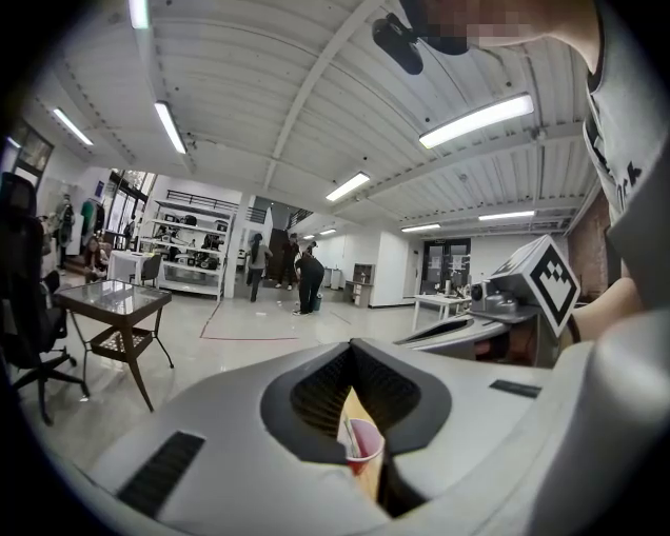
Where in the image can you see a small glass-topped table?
(111, 304)

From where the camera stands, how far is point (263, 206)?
5761mm

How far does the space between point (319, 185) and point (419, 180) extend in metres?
1.993

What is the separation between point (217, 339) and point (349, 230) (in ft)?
14.329

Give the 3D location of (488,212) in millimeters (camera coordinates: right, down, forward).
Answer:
(3183, -1155, 2352)

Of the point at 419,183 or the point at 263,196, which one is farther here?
the point at 263,196

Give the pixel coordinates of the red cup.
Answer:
[365,439]

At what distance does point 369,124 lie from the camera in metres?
1.450

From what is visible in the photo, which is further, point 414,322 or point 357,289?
point 357,289

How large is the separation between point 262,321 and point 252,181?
3.043m

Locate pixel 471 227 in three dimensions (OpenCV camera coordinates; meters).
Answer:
(3.561, -1.037, 3.250)

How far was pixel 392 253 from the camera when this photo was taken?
4237 millimetres

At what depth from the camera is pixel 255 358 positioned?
1326 millimetres

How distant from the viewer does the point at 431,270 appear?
4.444 m

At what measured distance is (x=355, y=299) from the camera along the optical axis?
13.603ft

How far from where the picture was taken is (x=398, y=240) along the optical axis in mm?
4325

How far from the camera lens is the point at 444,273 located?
4.189 m

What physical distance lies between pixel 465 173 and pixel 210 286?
16.675ft

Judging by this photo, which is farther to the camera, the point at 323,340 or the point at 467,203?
the point at 467,203
